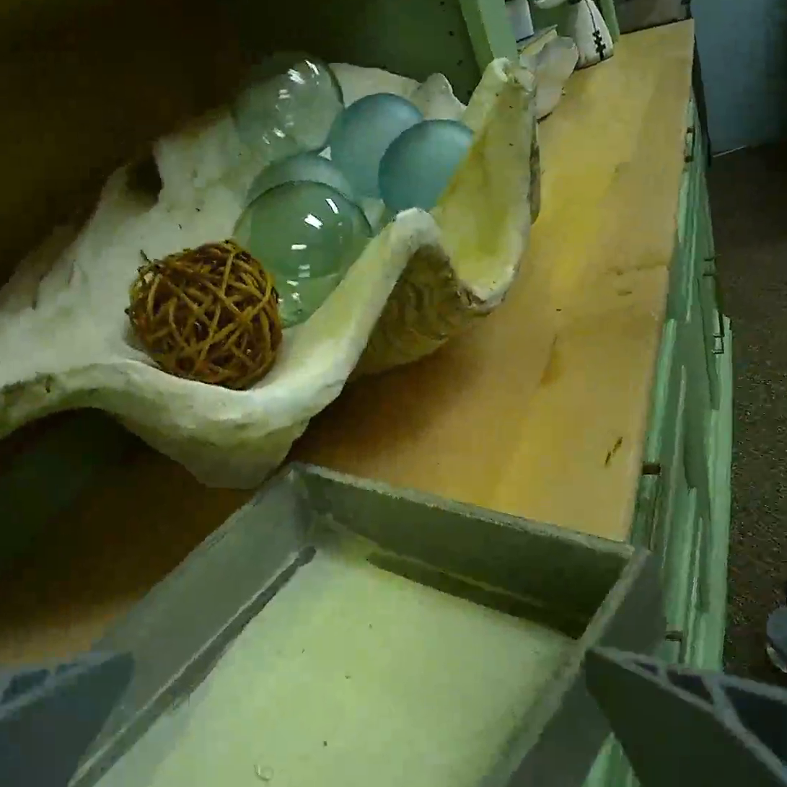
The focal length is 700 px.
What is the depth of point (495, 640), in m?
0.30
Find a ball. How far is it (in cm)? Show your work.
Pixel: (422, 161)
Opposite edges: (390, 210), (447, 120)
Span in pixels = √((447 - 390)² + (210 - 120)²) = 107 px
Real span ≈ 7.8 cm
Depth = focal length · real span / span in pixels = 700 · 7.8 / 107 = 51.0 cm
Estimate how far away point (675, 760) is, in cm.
8.5
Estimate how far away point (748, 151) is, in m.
2.61
